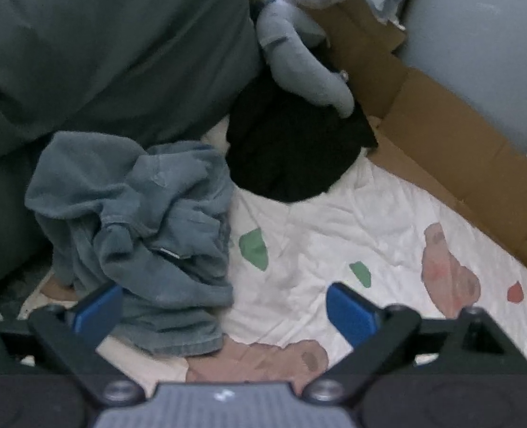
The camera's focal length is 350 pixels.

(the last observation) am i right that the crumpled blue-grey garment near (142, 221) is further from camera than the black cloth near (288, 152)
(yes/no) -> No.
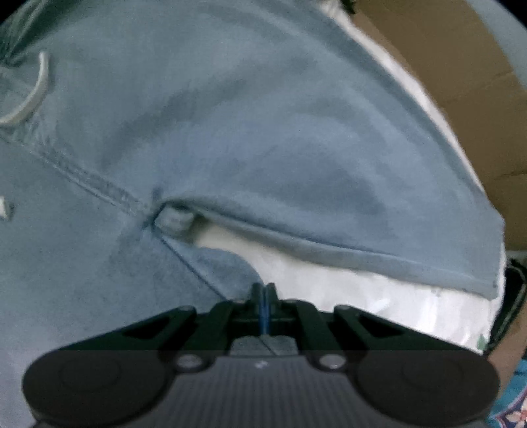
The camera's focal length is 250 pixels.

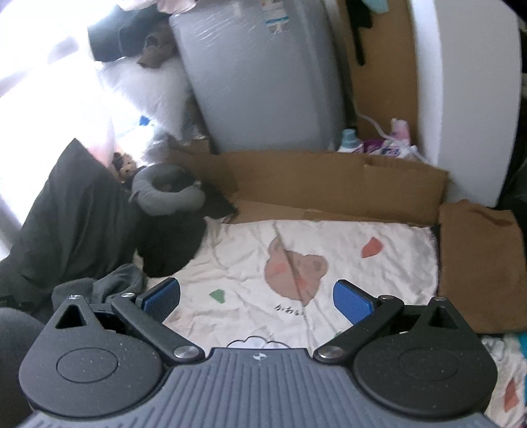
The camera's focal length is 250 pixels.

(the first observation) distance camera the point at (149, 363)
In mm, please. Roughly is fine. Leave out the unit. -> 447
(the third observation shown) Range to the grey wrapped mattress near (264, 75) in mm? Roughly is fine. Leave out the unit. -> 628
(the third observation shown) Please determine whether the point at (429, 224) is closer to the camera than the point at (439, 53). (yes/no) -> No.
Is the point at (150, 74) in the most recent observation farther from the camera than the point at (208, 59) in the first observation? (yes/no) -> Yes.
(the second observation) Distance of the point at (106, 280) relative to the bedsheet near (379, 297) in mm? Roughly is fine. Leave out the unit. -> 215
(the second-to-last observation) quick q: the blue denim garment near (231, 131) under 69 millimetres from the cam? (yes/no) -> No.
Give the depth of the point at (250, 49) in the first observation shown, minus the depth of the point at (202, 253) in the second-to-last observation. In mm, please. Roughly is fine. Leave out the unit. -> 480
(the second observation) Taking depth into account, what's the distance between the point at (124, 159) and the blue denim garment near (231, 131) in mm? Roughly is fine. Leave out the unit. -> 70
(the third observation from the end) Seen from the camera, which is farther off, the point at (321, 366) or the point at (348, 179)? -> point at (348, 179)
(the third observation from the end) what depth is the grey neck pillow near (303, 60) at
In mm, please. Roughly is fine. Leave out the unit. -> 625
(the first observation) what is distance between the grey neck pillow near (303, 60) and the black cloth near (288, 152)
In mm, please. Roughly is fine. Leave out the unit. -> 179
